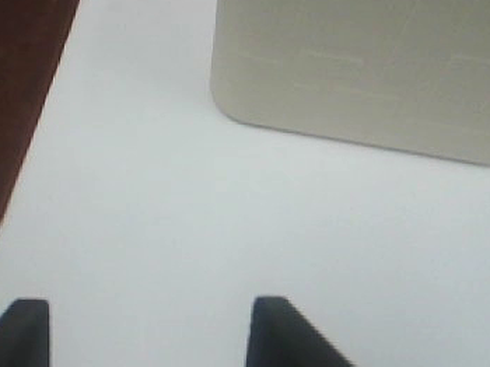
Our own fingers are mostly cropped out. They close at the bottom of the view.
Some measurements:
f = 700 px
With respect to the gripper tips, the lateral displacement of the beige bin at pixel (401,24) is 0.138 meters right.
The remaining forward travel before the fingers are even with the beige bin at pixel (401,24) is 0.267 meters.
